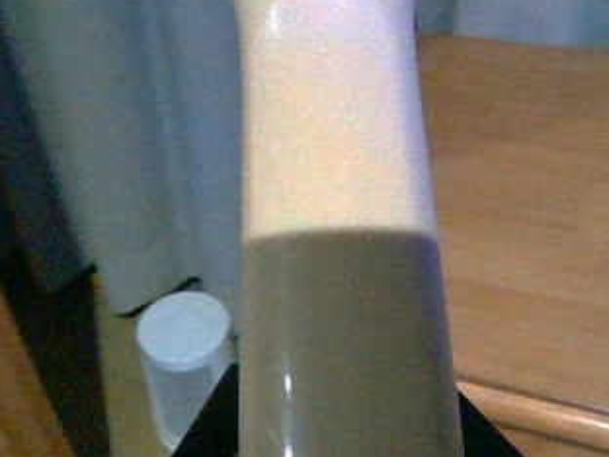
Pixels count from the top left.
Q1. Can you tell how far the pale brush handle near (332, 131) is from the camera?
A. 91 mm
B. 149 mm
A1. A

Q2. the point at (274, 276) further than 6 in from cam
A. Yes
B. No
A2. B

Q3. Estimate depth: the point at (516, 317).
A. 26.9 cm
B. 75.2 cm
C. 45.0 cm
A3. C

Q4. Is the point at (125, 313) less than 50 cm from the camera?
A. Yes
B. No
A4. B

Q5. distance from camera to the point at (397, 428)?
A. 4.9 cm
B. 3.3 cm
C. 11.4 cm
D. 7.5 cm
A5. D

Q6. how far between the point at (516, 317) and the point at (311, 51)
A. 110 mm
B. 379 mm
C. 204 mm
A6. B

